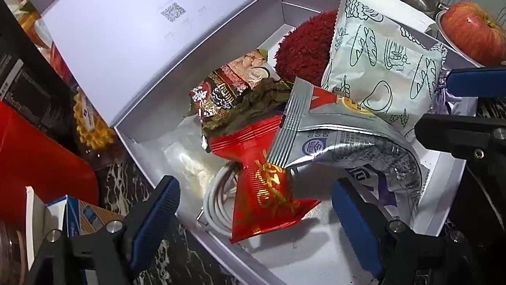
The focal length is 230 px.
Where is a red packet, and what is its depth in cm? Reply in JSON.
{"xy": [266, 206], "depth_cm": 10.8}
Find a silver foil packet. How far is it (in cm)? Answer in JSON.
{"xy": [324, 127], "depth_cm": 12.0}
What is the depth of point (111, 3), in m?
0.193
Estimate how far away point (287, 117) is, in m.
0.131
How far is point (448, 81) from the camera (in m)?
0.113
